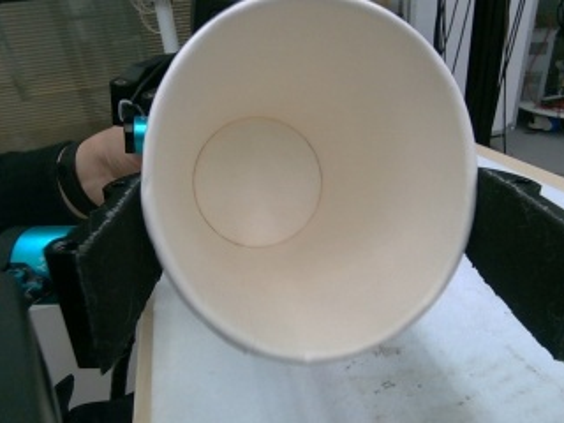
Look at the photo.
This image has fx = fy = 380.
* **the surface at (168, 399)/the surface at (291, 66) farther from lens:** surface at (168, 399)
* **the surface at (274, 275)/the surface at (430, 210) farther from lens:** surface at (274, 275)
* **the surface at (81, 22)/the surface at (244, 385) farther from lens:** surface at (81, 22)
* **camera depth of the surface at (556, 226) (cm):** 7.3
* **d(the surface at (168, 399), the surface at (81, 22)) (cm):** 236.9
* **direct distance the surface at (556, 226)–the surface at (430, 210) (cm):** 3.7
